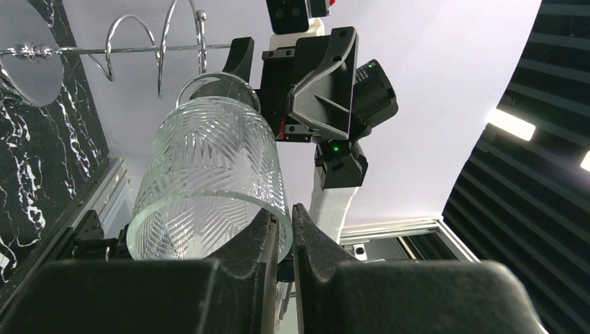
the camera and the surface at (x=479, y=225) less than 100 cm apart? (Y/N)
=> N
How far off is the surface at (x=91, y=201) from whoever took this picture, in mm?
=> 574 mm
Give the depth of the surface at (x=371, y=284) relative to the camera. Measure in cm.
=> 3.2 cm
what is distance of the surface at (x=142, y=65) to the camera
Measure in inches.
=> 24.0 in
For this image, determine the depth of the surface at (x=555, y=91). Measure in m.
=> 1.695 m
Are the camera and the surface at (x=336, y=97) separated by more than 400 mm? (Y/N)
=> N
